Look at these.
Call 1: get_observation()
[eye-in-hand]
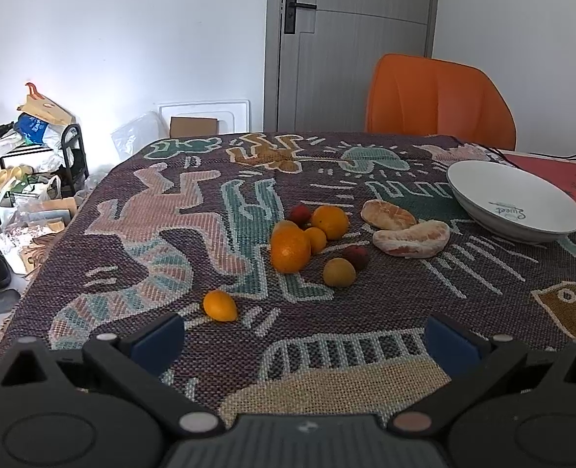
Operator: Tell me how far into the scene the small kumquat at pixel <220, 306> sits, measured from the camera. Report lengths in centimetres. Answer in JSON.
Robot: {"answer_cm": 26.3}
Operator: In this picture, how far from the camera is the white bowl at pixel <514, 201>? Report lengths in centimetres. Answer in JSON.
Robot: {"answer_cm": 45.1}
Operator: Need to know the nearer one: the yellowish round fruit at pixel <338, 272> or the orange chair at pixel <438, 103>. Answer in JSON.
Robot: {"answer": "yellowish round fruit"}
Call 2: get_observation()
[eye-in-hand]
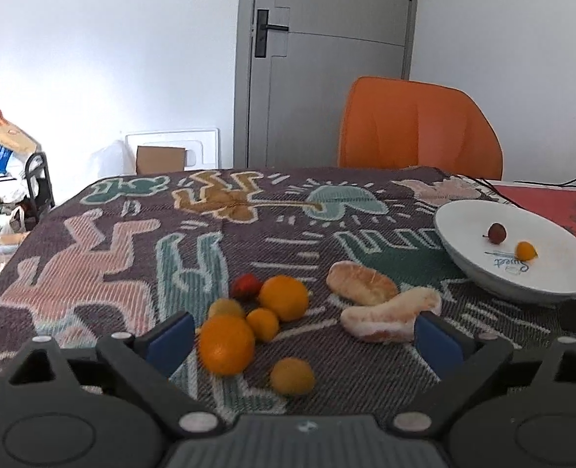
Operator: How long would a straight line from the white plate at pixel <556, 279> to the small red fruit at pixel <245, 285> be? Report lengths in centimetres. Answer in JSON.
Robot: {"answer_cm": 32.7}
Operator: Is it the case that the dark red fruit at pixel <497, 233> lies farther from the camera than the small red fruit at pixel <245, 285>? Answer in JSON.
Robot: {"answer": true}
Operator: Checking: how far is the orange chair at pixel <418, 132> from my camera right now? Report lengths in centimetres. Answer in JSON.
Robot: {"answer_cm": 87.6}
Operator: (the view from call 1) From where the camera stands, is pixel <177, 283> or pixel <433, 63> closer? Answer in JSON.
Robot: {"answer": "pixel <177, 283>"}
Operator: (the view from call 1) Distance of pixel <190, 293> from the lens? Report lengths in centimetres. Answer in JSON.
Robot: {"answer_cm": 29.2}
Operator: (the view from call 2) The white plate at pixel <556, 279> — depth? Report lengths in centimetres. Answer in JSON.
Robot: {"answer_cm": 31.8}
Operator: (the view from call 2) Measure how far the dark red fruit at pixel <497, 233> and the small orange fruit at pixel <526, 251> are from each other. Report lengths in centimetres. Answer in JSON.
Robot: {"answer_cm": 4.5}
